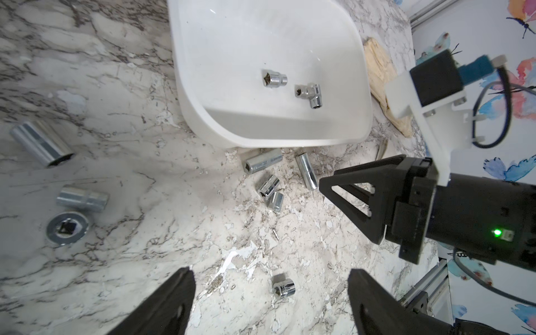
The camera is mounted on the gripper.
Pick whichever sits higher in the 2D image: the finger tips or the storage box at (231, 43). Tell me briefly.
In the 2D image, the storage box at (231, 43) appears higher than the finger tips.
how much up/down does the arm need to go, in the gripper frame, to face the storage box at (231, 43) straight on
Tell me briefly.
113 mm up relative to the gripper axis.
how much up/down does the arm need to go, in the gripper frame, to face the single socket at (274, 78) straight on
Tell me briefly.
78 mm up relative to the gripper axis.
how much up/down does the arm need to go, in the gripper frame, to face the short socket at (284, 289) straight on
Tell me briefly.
120 mm down relative to the gripper axis.
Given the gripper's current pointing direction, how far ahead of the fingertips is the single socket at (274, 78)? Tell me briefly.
Still 193 mm.
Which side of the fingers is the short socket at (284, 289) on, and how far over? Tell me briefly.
For the short socket at (284, 289): 16 mm to the right.
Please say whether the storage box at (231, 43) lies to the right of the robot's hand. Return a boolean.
false
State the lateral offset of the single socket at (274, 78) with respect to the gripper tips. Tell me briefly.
About 5 mm to the right.
